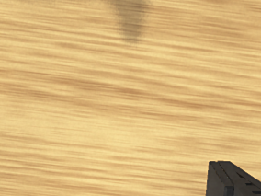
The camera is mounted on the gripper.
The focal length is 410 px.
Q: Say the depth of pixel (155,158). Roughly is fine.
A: That's 20 centimeters.
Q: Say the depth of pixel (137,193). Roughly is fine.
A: That's 21 centimeters.
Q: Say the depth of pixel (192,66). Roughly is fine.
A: That's 19 centimeters.
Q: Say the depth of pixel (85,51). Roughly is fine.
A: That's 18 centimeters.
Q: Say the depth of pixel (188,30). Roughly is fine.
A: That's 19 centimeters.
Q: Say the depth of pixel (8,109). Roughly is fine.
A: That's 19 centimeters.
